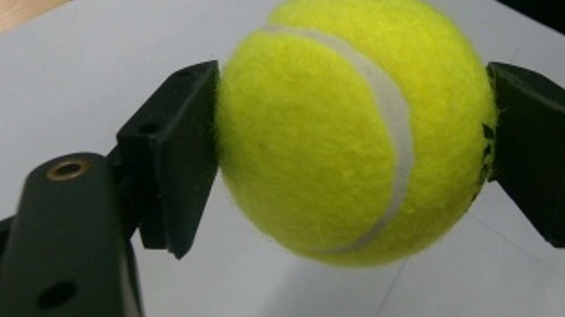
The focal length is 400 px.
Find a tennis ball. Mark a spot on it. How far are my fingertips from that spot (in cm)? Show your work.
Where the fingertips would meet: pixel (343, 106), depth ≈ 10.8 cm
Tennis ball: pixel (356, 102), depth ≈ 7.6 cm
Forward = object depth - fingertip depth = 7.6 - 10.8 = -3.2 cm
Right of the fingertips ≈ 0.1 cm
Down from the fingertips ≈ 0.1 cm
Distance = √(forward² + right² + down²) = √((-3.2)² + 0.1² + 0.1²) = 3.2 cm
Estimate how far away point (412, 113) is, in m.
0.078
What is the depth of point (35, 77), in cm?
25.1
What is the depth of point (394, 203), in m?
0.081
